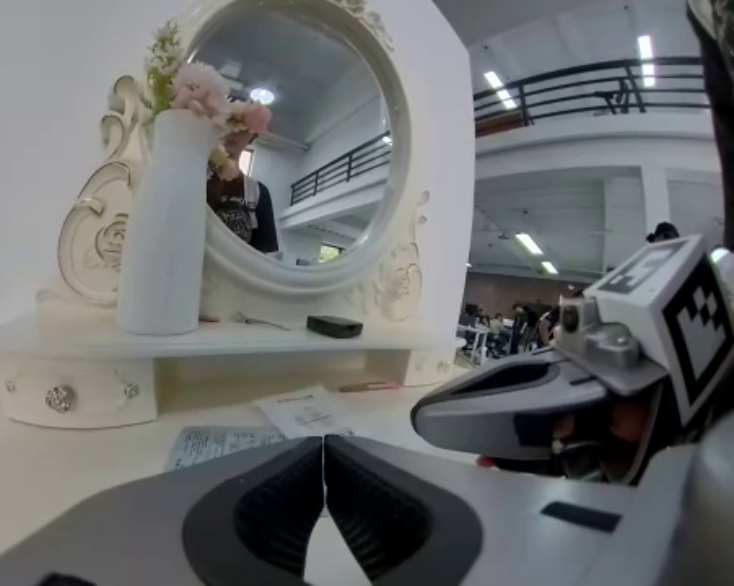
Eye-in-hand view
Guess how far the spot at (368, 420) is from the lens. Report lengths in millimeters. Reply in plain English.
The spot at (368, 420) sits 290 mm from the camera.
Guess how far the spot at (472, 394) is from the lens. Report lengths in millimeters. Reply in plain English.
The spot at (472, 394) sits 131 mm from the camera.
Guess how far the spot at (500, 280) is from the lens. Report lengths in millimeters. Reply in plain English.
The spot at (500, 280) sits 5921 mm from the camera.
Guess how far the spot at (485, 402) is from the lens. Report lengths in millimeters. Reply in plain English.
The spot at (485, 402) sits 121 mm from the camera.
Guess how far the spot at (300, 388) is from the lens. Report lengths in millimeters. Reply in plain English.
The spot at (300, 388) sits 335 mm from the camera.
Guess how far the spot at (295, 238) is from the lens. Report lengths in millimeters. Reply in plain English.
The spot at (295, 238) sits 4552 mm from the camera.
